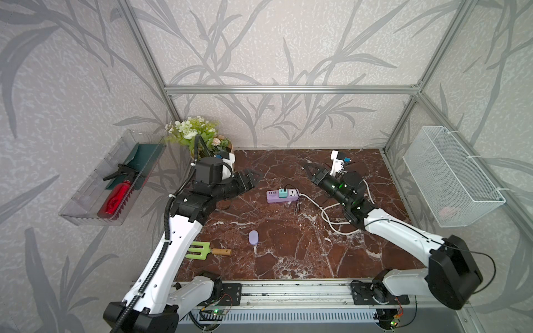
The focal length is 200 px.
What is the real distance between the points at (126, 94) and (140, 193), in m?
0.38
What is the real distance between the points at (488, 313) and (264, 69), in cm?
120.9
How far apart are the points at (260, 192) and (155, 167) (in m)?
0.48
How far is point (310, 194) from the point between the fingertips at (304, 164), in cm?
32.1
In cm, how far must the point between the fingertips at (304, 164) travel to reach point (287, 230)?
33.7
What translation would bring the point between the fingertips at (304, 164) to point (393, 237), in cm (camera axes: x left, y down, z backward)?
-19.8, 18.9, 23.2
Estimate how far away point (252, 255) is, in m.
0.85
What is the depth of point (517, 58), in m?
0.59
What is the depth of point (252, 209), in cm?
98.0
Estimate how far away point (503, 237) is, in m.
0.62
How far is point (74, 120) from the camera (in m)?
0.56
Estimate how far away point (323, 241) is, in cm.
88.2
